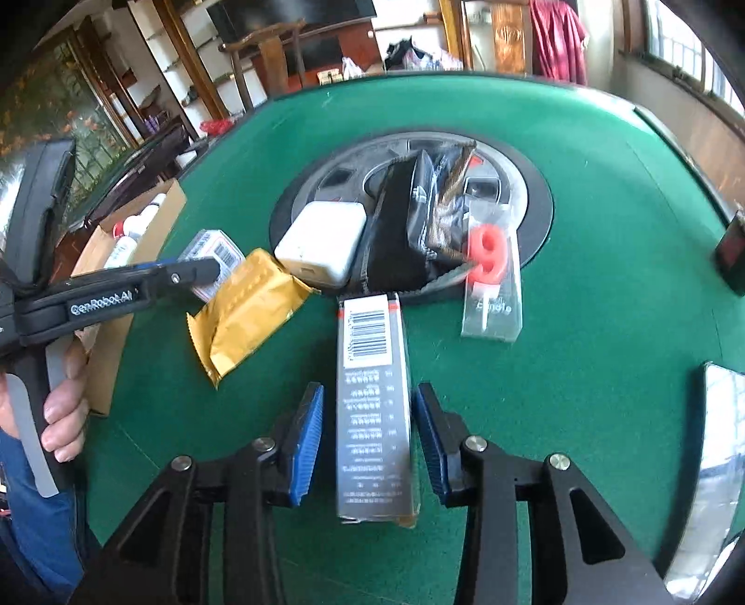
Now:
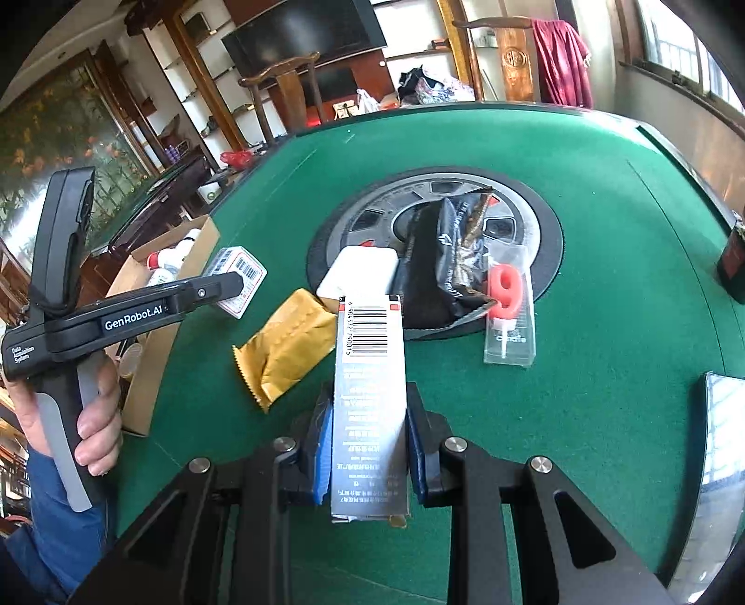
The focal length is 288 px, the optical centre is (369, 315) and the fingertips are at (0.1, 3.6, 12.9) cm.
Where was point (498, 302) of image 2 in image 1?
[480, 264]
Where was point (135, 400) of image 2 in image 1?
[95, 377]
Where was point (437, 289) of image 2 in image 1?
[409, 248]
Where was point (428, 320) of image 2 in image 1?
[396, 281]
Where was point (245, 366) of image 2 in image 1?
[197, 336]
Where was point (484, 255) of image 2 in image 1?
[464, 215]
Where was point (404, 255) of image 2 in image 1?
[373, 211]
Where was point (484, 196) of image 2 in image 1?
[467, 153]
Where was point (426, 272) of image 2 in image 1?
[397, 229]
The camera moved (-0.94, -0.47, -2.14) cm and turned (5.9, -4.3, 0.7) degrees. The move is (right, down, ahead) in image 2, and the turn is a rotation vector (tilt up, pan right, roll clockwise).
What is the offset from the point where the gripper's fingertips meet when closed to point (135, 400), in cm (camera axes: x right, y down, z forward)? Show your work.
Match in image 1: (95, 377)
Lens distortion: too large to triangulate
Depth ≈ 19.2 cm
Right of the camera ≈ -21.7 cm
Down from the camera ≈ 7.9 cm
From the fingertips = (right, down, depth) - fingertips = (-21.7, 7.9, 19.2) - (0.1, 3.6, 12.9) = (-21.8, 4.3, 6.3) cm
Between the fingers? no
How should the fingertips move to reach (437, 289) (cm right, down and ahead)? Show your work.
Match in image 1: (409, 248)
Lens distortion: too large to triangulate
Depth ≈ 15.2 cm
Right of the camera = (x - centre x) · depth / focal length = (437 - 369) · 15.2 / 288 = 3.6 cm
Down from the camera = (y - centre y) · depth / focal length = (289 - 315) · 15.2 / 288 = -1.4 cm
From the fingertips = (right, down, depth) - fingertips = (3.6, -1.4, 15.2) - (0.1, 3.6, 12.9) = (3.5, -5.0, 2.3) cm
Between the fingers? no
